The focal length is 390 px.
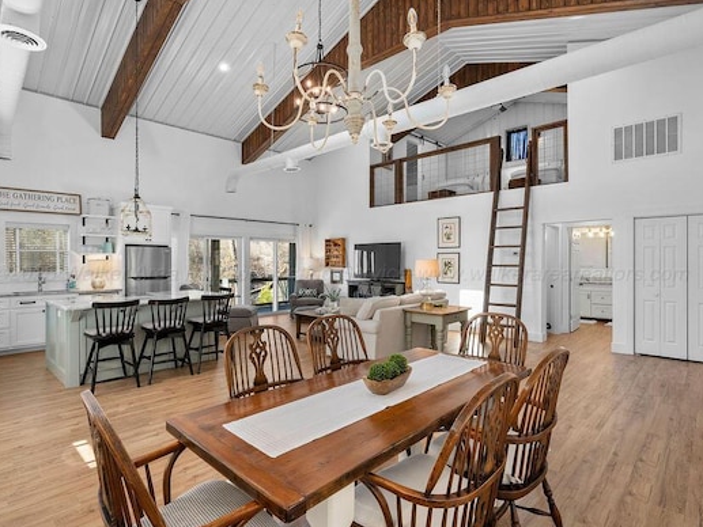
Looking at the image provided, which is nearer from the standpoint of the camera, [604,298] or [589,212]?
[589,212]

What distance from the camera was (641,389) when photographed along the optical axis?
13.4ft

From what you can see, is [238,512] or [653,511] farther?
[653,511]

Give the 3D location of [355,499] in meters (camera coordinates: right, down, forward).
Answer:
(0.01, 0.89, 1.46)

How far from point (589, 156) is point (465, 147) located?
2126 millimetres

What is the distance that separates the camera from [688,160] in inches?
204

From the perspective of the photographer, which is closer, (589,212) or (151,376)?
(151,376)

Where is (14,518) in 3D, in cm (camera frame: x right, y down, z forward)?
(-177, 134, 197)

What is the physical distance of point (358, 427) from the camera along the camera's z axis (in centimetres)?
146

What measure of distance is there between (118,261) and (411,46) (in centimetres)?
613

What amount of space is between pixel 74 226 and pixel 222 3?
13.7 ft

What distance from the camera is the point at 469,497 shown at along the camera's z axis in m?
1.17

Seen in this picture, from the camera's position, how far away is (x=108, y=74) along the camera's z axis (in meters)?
5.85

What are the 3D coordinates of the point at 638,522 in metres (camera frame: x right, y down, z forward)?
(1.46, 1.33, 2.02)

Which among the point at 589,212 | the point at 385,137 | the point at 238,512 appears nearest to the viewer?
the point at 238,512

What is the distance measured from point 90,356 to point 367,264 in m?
6.03

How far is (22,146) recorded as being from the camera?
5.86m

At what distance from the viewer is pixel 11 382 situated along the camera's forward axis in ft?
13.7

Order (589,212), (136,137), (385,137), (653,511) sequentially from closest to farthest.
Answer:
(653,511) < (385,137) < (589,212) < (136,137)

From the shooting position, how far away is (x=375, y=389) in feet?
5.76

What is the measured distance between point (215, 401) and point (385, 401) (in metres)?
2.49

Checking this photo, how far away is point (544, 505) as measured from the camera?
2159mm

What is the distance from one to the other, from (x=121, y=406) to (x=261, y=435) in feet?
9.29
